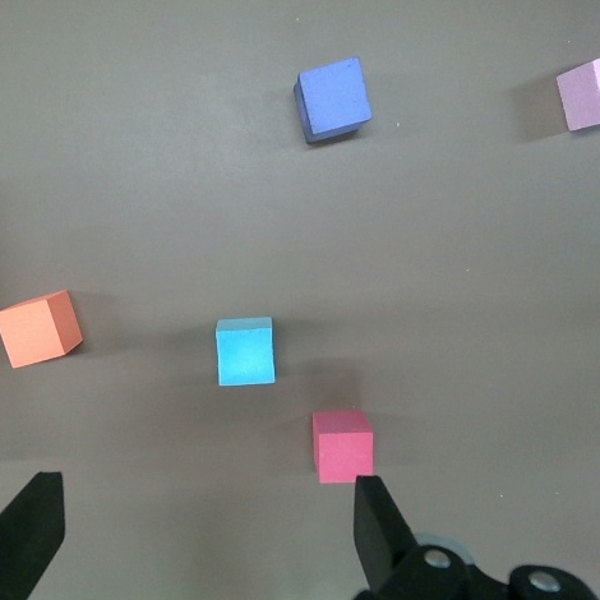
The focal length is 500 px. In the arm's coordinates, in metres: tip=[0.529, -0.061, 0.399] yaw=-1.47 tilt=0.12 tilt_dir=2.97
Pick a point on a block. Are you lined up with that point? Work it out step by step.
Block: at (38, 328)
Going straight down, the gripper lands at: (244, 281)
Error right in the picture ≈ -0.214 m
Error up in the picture ≈ -0.036 m
Picture right, in the arm's axes = (cos(yaw), sin(yaw)) = (cos(-1.47), sin(-1.47)) = (0.101, -0.995)
Picture up, in the arm's axes = (-sin(yaw), cos(yaw)) = (0.995, 0.101)
Move = error right × picture right + error up × picture up = -0.214 × (0.101, -0.995) + (-0.036) × (0.995, 0.101) = (-0.057, 0.209) m
Target = tip + move = (0.529, -0.061) + (-0.057, 0.209) = (0.472, 0.148) m
Length of the move = √((-0.057)² + 0.209²) = 0.217 m
Lined up (within 0.02 m)? 0.217 ≥ 0.02, so no
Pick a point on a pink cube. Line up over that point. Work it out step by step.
Pink cube: at (342, 433)
Going straight down, the gripper lands at: (244, 281)
Error right in the picture ≈ 0.103 m
Error up in the picture ≈ -0.154 m
Picture right, in the arm's axes = (cos(yaw), sin(yaw)) = (cos(-1.47), sin(-1.47)) = (0.101, -0.995)
Picture up, in the arm's axes = (-sin(yaw), cos(yaw)) = (0.995, 0.101)
Move = error right × picture right + error up × picture up = 0.103 × (0.101, -0.995) + (-0.154) × (0.995, 0.101) = (-0.143, -0.118) m
Target = tip + move = (0.529, -0.061) + (-0.143, -0.118) = (0.386, -0.179) m
Length of the move = √((-0.143)² + (-0.118)²) = 0.185 m
Lined up before moving (within 0.02 m)? 0.185 ≥ 0.02, so no
